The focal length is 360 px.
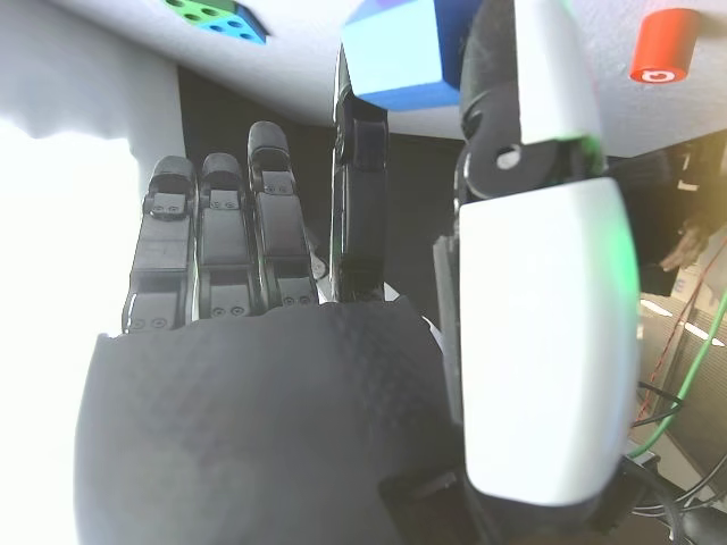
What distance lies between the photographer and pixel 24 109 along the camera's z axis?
0.238 m

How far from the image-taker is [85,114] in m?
0.273

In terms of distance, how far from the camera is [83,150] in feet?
0.899

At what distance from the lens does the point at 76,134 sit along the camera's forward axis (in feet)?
0.880

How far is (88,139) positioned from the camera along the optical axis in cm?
27.6
